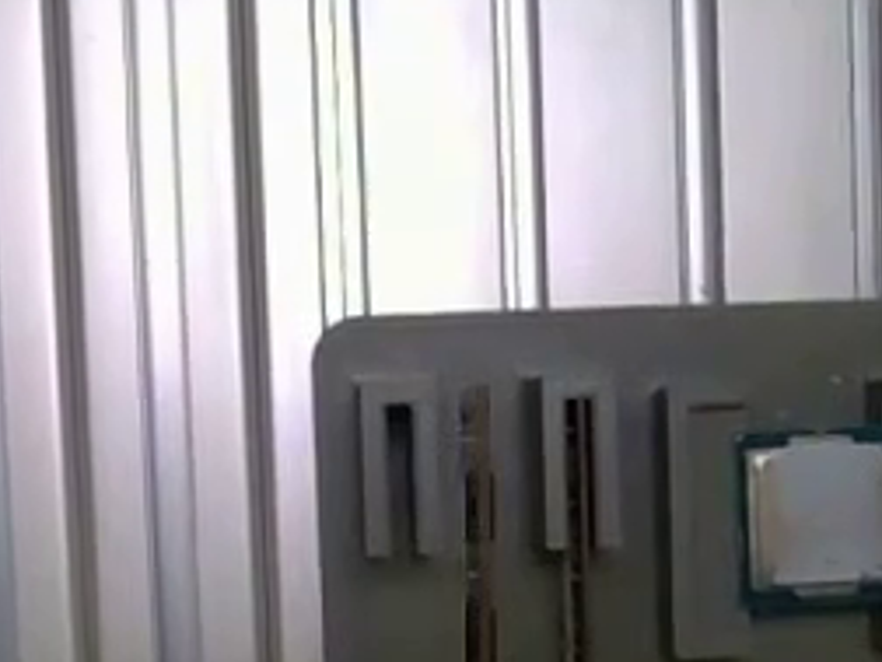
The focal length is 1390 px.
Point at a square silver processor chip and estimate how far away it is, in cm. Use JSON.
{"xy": [817, 492], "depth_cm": 28.6}
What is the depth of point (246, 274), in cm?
29.9
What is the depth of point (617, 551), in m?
0.294
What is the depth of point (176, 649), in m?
0.303
